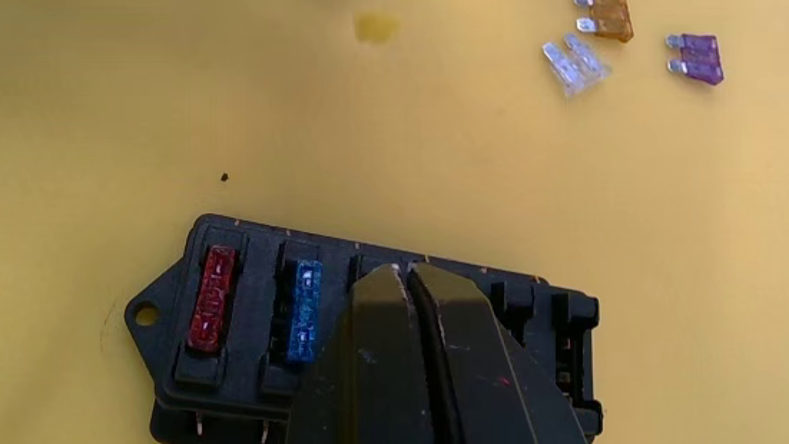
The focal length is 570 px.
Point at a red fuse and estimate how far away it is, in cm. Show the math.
Location: (209, 310)
Opposite edges: (201, 352), (223, 247)
Size in pixels = sqrt((223 - 201)**2 + (352 - 247)**2) = 107 px
True size ~ 2.0 cm
Distance from the camera = focal length * true size / size in pixels = 570 * 2.0 / 107 = 10.7 cm
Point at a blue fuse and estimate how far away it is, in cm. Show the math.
Location: (305, 302)
Opposite edges: (300, 361), (309, 261)
Size in pixels = sqrt((309 - 300)**2 + (361 - 261)**2) = 100 px
True size ~ 1.9 cm
Distance from the camera = focal length * true size / size in pixels = 570 * 1.9 / 100 = 10.8 cm
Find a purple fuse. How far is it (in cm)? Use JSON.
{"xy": [700, 59], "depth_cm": 19.4}
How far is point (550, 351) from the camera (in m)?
0.125
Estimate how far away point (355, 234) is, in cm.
14.5
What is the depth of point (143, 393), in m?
0.122
